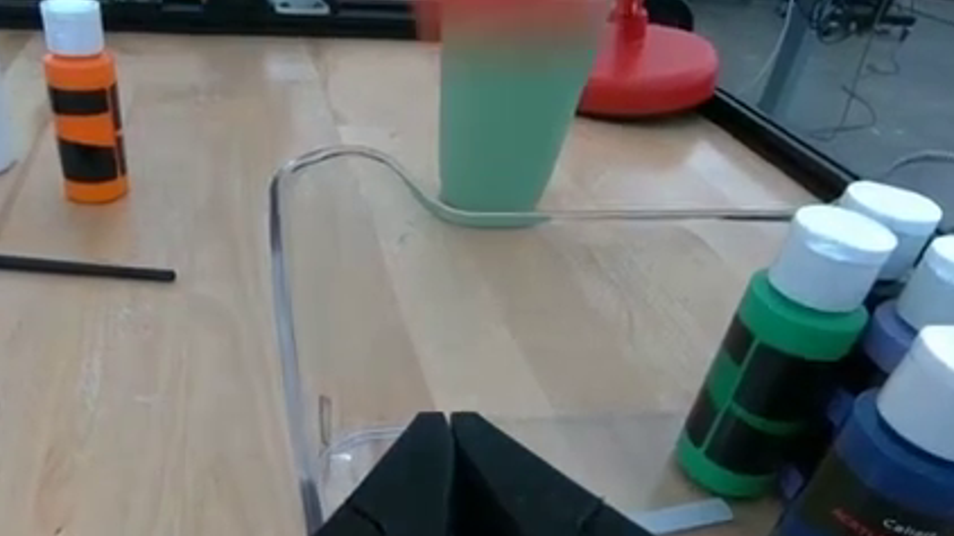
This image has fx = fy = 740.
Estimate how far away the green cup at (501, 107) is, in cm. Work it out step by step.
True size ≈ 6.8 cm
Endpoints: (441, 107), (575, 107)
Apparent size = 575 - 441 = 134 px
Distance from the camera = focal length × true size / apparent size = 740 × 6.8 / 134 = 37.6 cm
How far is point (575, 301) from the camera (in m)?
0.353
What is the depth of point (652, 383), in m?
0.308
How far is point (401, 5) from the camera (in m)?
0.713
